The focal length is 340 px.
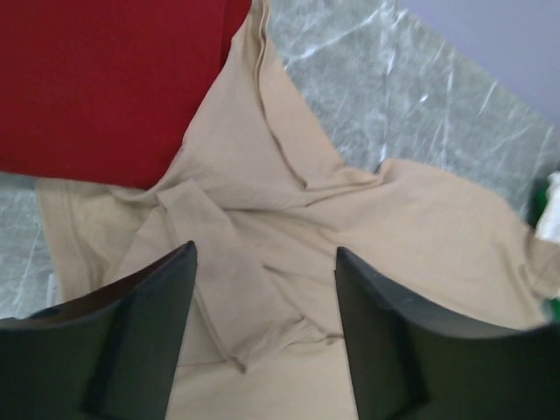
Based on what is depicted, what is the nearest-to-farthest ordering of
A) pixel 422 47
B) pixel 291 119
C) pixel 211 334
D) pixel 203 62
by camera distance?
pixel 203 62 < pixel 211 334 < pixel 291 119 < pixel 422 47

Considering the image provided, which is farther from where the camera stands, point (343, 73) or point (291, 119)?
point (343, 73)

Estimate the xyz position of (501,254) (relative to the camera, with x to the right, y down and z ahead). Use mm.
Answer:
(307, 58, 467)

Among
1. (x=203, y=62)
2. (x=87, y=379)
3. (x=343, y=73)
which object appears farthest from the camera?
(x=343, y=73)

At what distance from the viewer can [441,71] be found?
41.9 cm

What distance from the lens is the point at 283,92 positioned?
12.51 inches

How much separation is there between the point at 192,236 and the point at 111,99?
0.395 ft

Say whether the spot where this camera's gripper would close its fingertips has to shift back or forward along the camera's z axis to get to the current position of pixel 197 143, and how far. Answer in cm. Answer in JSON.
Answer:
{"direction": "forward", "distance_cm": 7.7}

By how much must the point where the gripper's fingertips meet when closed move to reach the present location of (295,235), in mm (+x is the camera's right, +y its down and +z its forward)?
(21, 4, 173)

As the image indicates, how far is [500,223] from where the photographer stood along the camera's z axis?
1.533ft

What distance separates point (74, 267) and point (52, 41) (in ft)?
0.478

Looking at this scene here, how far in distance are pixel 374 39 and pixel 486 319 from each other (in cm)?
38.1

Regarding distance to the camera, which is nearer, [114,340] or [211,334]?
[114,340]

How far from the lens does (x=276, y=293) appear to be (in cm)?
31.2

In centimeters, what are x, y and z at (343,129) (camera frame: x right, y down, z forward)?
(6.6, -8.5, 35.0)

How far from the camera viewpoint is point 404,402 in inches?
2.73

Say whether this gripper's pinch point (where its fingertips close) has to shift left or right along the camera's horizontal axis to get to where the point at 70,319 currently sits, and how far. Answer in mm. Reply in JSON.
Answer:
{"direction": "left", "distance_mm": 36}

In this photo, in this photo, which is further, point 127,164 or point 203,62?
point 203,62

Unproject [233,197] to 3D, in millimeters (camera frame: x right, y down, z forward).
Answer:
(-34, -11, 256)

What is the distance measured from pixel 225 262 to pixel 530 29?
0.424 meters

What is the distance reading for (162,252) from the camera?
0.883 feet

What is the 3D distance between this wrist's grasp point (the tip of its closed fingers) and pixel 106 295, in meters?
0.072

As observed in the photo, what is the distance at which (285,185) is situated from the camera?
0.295m

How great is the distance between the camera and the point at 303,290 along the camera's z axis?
12.79 inches

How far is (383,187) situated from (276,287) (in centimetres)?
14.7

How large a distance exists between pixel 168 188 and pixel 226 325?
5.28 inches

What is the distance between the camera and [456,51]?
17.05 inches
